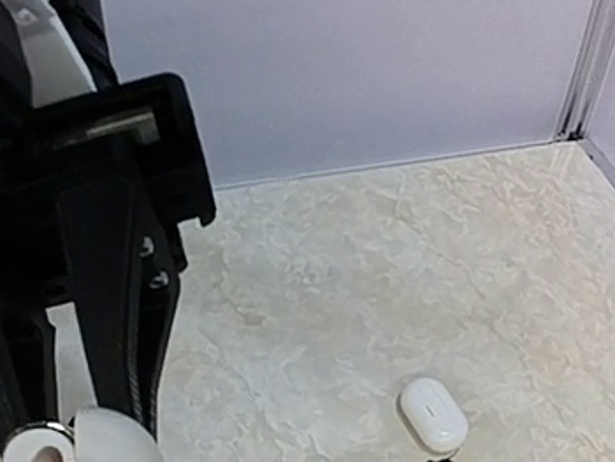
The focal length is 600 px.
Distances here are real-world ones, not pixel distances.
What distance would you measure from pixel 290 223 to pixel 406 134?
0.688ft

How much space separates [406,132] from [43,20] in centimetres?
63.9

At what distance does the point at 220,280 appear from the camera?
0.56 metres

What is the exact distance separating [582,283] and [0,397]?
572 mm

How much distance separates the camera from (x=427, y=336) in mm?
530

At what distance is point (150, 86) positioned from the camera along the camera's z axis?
15.2cm

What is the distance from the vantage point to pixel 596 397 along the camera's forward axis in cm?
48.2

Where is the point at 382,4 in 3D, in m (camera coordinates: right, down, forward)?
(0.082, -0.237, 0.598)

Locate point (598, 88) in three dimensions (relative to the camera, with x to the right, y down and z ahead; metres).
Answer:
(0.392, -0.182, 0.724)

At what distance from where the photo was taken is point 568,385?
49.2 cm

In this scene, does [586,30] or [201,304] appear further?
[586,30]

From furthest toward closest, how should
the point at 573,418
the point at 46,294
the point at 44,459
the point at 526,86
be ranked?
the point at 526,86 → the point at 573,418 → the point at 46,294 → the point at 44,459

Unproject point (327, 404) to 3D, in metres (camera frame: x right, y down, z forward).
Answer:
(0.018, 0.142, 0.477)

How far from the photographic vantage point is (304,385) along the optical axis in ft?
1.61

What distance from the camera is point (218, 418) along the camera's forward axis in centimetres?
46.4

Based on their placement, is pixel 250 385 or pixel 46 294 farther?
pixel 250 385

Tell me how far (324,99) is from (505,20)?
0.24m

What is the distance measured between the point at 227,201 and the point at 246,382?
225 millimetres

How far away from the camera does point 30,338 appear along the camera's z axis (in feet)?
0.54

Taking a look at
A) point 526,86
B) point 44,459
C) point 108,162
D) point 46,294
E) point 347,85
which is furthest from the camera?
point 526,86

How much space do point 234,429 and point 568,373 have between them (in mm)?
297

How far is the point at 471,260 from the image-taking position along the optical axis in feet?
1.95

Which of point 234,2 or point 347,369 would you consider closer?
point 347,369
